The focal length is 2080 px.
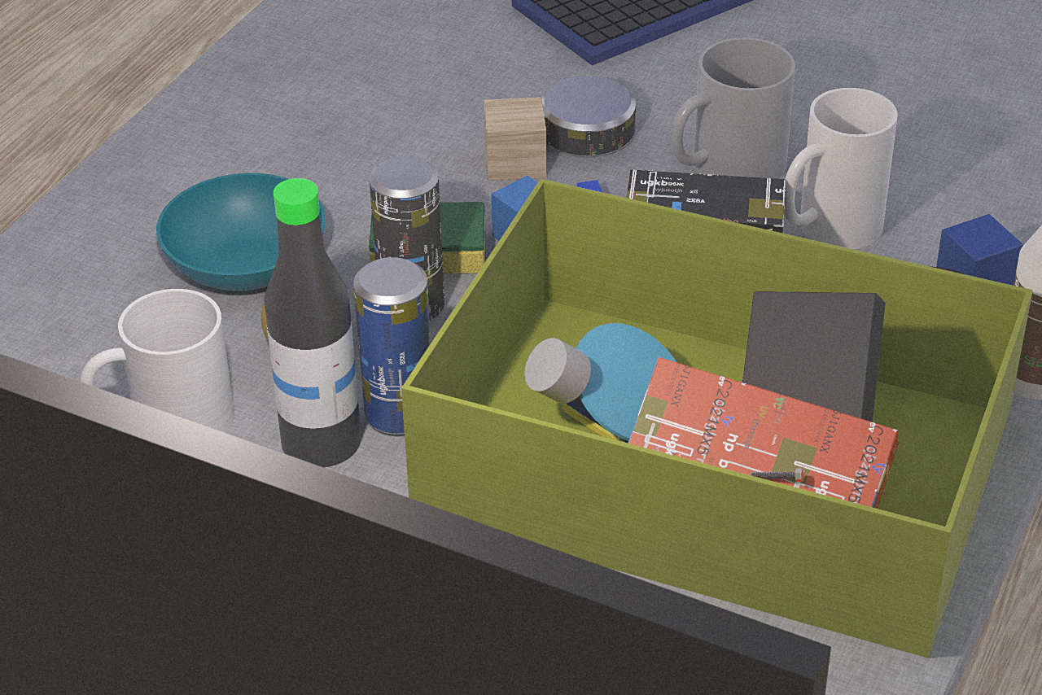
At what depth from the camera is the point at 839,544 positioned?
135.3cm

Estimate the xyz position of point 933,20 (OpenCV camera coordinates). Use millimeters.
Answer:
(396, -314, 1991)

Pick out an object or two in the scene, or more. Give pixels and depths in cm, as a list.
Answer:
- bottle [310, 336]: 145.0 cm
- mug [844, 168]: 167.1 cm

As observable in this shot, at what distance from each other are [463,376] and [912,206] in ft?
1.538

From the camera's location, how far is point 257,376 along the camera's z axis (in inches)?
63.45

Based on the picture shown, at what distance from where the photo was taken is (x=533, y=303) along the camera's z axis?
5.407 feet

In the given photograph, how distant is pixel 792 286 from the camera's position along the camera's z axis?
5.144 ft

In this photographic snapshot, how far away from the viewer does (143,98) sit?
3.021m

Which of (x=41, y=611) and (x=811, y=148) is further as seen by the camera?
(x=811, y=148)

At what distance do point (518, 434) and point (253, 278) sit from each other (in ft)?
1.120

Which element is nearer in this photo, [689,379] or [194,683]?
[194,683]

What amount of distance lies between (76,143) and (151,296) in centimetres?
146.4

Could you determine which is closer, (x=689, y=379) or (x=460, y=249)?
(x=689, y=379)

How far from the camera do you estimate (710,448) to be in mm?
1424

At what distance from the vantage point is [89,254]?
173.1 cm

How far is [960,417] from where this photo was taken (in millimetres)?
1562

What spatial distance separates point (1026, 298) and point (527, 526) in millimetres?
393

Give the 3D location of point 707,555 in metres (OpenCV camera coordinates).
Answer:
(0.126, 0.141, 1.407)
